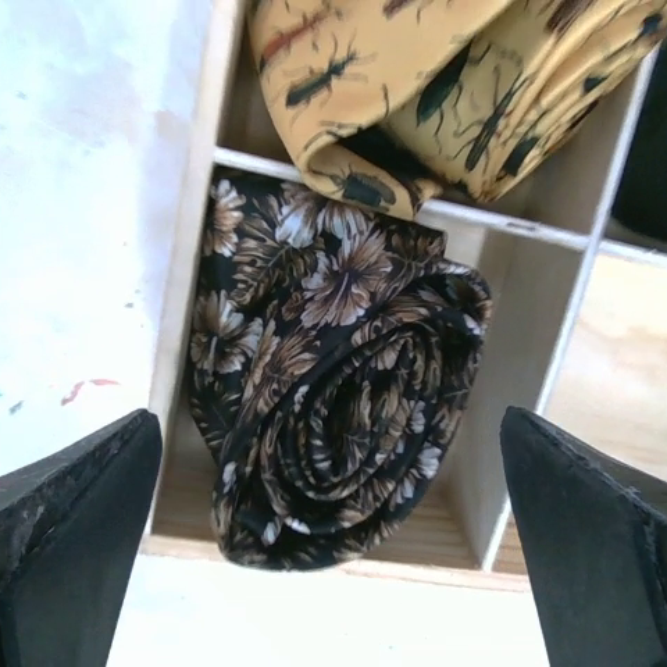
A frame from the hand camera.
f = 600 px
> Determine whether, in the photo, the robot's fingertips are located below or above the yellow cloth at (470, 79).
below
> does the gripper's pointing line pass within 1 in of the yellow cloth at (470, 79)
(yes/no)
no
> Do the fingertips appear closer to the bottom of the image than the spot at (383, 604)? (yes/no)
no
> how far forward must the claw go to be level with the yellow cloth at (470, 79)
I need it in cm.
6.1 cm
